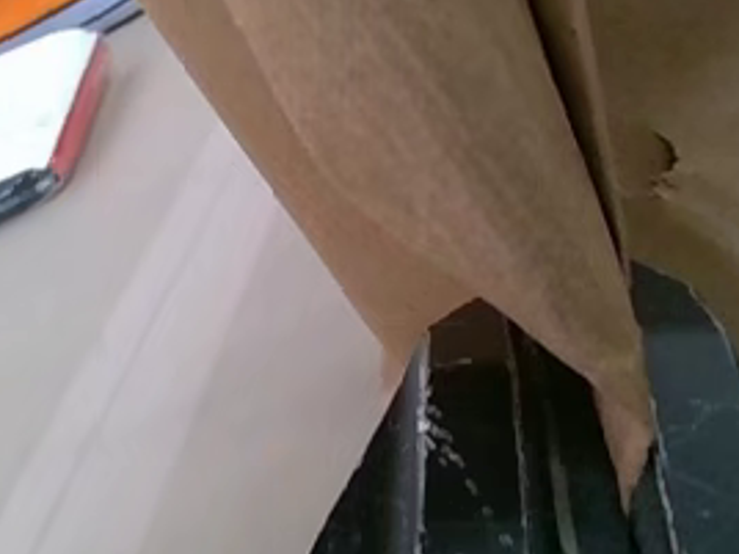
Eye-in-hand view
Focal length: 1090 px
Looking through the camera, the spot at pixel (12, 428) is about 34.6 centimetres away.
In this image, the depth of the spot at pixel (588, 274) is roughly 6.5 centimetres.
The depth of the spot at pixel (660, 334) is 6.8 centimetres.
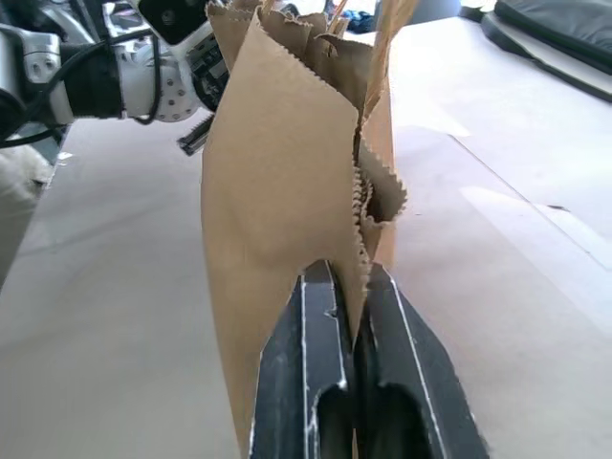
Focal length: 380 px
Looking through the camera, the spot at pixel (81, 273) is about 27.6 centimetres away.
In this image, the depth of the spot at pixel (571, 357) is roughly 19.7 centimetres.
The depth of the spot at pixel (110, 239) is 29.9 centimetres.
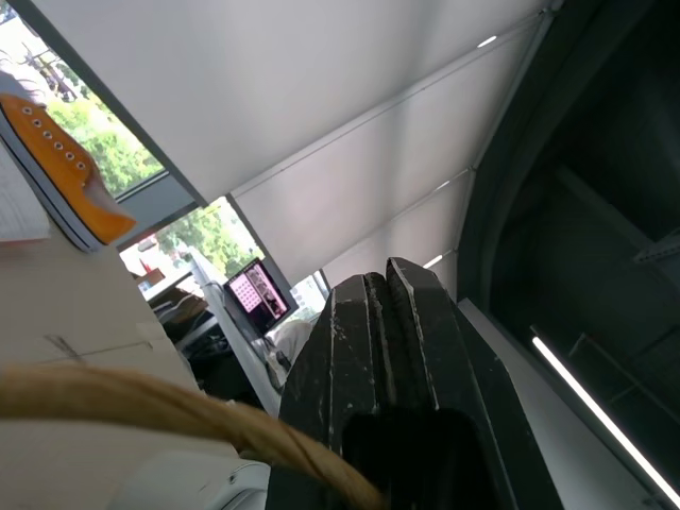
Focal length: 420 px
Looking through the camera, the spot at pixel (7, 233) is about 39.4 centimetres away.
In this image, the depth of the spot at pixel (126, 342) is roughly 54.1 centimetres.
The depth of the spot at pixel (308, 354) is 6.7 centimetres.
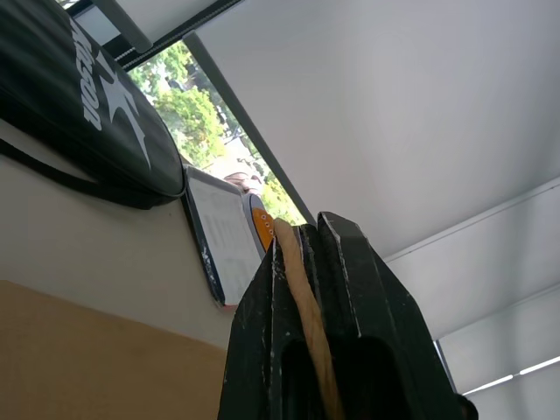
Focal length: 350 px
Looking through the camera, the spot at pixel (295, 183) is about 110.9 centimetres away.
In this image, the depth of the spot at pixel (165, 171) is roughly 45.7 centimetres.
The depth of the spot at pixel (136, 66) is 69.3 centimetres.
